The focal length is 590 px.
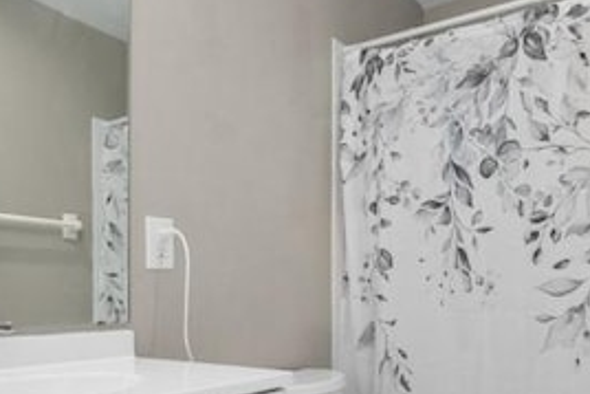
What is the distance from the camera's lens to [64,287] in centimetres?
125

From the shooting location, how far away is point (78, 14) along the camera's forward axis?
1.38 m

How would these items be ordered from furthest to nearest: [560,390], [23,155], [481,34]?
[481,34], [560,390], [23,155]

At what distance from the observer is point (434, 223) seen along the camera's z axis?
183 cm

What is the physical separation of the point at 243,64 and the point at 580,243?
1.05 metres

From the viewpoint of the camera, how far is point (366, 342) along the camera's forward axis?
1.92 m

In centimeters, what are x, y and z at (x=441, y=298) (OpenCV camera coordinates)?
(46, 32, 178)

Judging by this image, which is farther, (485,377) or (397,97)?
(397,97)

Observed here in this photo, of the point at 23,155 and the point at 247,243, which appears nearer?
the point at 23,155

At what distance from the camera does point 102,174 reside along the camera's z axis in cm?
134

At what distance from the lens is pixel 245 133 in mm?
1723

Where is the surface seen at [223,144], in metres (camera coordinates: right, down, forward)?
(-0.18, -0.13, 1.64)

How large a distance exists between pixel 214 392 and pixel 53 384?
0.38 meters

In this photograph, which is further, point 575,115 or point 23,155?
point 575,115

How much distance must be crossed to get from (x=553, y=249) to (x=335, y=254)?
29.1 inches

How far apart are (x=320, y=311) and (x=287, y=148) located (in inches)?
21.4

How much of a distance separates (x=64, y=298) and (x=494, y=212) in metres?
1.17

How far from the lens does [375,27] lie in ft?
7.87

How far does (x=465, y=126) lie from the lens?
181 cm

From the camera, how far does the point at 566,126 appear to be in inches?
63.8

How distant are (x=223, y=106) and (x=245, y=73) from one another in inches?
5.8

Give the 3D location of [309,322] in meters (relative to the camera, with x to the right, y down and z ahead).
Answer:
(0.05, 0.42, 1.91)

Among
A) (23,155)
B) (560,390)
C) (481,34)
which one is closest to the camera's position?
(23,155)
